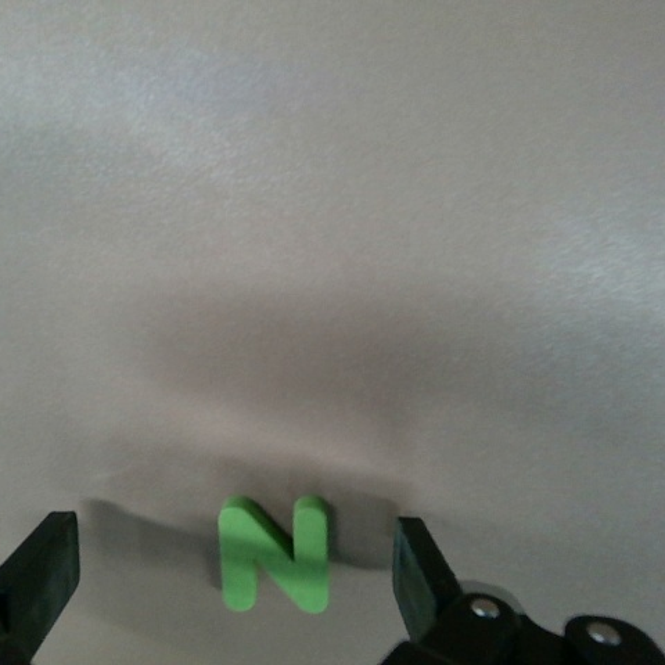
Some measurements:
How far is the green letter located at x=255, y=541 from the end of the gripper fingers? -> My estimate: 19 millimetres.
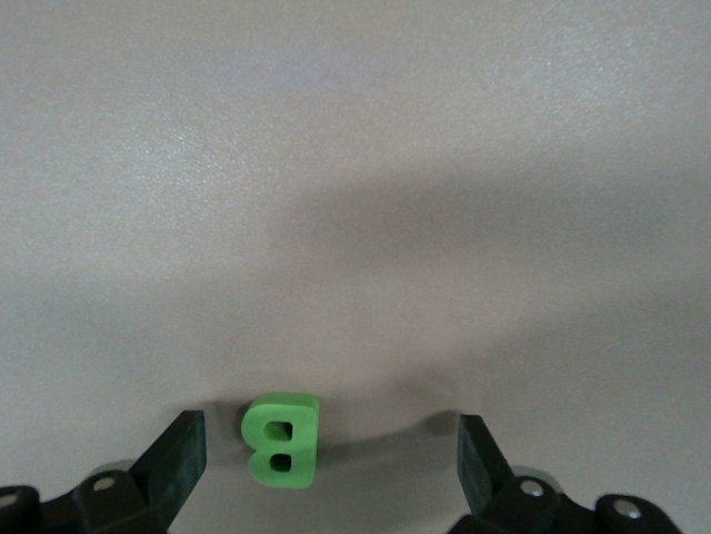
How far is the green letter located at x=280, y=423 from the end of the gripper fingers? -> My estimate: 25 millimetres.
